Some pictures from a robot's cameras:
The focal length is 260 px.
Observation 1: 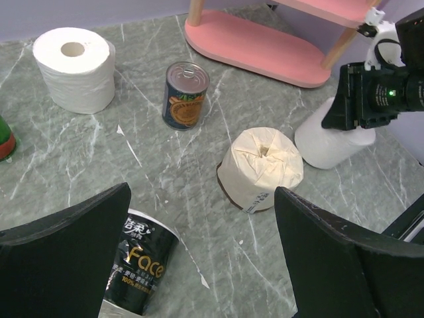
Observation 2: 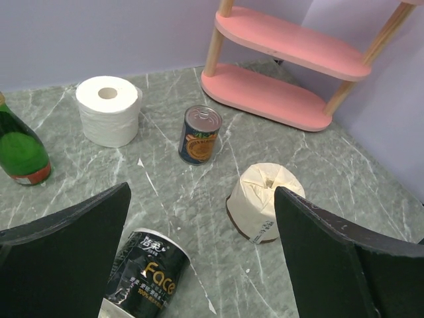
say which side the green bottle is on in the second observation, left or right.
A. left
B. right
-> A
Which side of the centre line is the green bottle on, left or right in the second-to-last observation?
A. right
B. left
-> B
